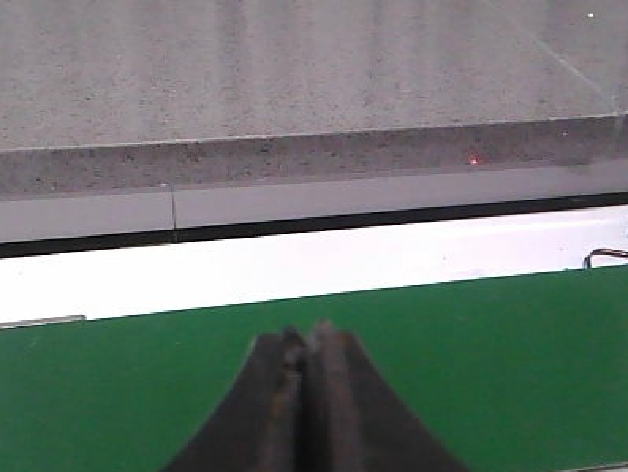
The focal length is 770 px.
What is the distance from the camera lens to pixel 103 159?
1.945 ft

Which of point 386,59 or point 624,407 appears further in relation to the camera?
point 386,59

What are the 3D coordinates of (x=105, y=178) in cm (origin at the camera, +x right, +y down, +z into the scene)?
(-16.3, -4.5, 60.2)

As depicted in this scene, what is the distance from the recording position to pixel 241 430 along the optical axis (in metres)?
0.087

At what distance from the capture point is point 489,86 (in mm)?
695

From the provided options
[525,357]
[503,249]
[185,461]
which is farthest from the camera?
[503,249]

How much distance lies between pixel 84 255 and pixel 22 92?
0.158 metres

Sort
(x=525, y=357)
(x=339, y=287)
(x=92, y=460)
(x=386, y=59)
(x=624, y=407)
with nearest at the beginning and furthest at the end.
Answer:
(x=92, y=460)
(x=624, y=407)
(x=525, y=357)
(x=339, y=287)
(x=386, y=59)

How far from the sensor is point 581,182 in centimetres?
69.8

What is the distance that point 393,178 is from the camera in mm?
658

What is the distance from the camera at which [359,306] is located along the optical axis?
1.543 ft

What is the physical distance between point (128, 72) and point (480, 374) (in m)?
0.450

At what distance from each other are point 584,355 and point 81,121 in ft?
1.360

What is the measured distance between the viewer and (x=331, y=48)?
77.4 centimetres

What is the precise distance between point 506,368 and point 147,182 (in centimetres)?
32.0

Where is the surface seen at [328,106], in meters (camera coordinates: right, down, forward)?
(0.012, -0.110, 0.655)

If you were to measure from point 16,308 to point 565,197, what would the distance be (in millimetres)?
473

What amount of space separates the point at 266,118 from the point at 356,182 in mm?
94

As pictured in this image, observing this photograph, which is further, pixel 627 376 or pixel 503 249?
pixel 503 249

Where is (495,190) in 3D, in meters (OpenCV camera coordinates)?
(0.160, -0.040, 0.686)

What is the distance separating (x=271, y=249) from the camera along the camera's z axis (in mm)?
640

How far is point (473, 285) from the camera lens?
19.22 inches
